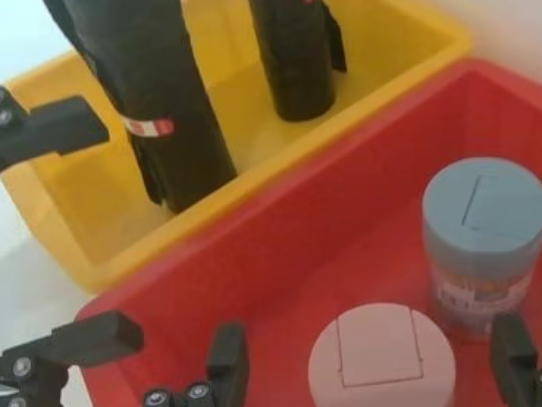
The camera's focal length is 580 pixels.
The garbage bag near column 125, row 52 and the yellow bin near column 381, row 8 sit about 16 cm from each other.
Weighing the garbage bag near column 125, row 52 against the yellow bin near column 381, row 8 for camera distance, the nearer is the garbage bag.
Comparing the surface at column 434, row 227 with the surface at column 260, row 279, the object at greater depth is the surface at column 260, row 279.
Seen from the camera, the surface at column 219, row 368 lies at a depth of 15 cm.
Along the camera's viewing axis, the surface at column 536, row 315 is 26 cm out.
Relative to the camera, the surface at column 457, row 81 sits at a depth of 29 cm.
